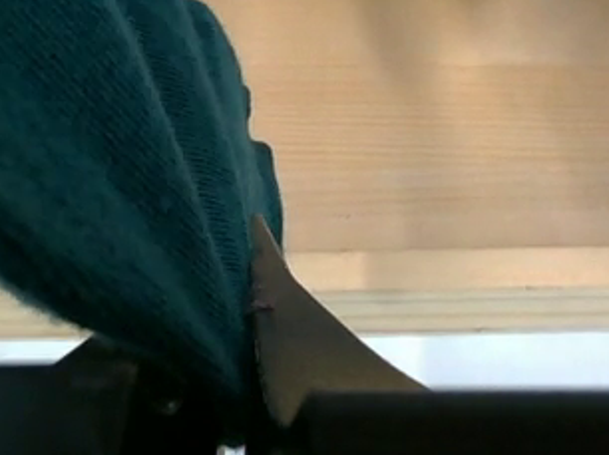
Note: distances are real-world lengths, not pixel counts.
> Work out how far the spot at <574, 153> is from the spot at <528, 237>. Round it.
Approximately 2 inches
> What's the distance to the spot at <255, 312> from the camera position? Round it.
Approximately 4 inches
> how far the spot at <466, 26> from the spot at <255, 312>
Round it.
Approximately 13 inches
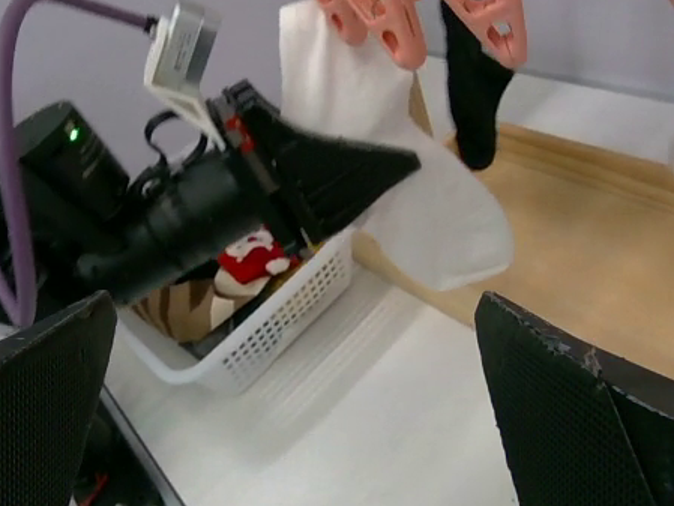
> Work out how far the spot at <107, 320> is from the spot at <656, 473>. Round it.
Approximately 5 inches
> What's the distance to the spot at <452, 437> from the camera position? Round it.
Approximately 20 inches
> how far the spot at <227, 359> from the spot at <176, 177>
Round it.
Approximately 10 inches
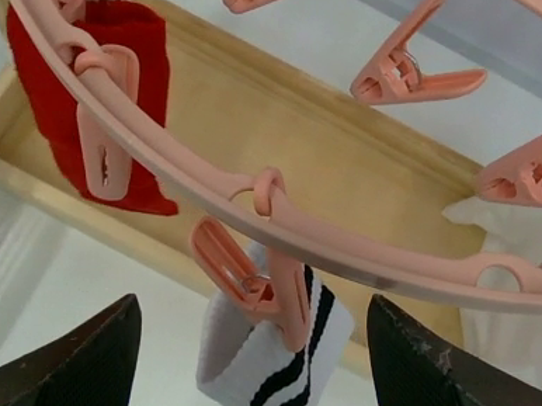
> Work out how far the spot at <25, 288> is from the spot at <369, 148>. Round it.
Approximately 15 inches
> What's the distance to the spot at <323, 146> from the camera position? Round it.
Approximately 23 inches
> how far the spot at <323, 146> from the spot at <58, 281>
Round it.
Approximately 12 inches
